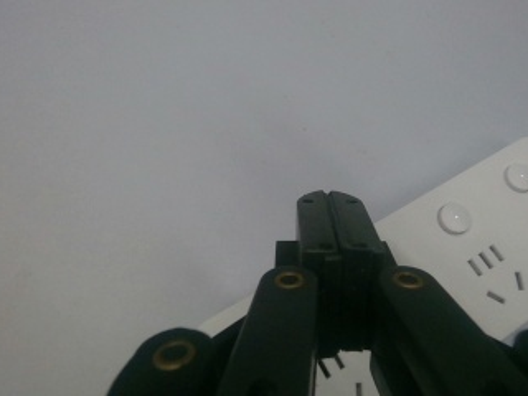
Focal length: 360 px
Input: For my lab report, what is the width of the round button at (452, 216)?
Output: 1.5cm
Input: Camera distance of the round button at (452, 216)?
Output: 16.1cm
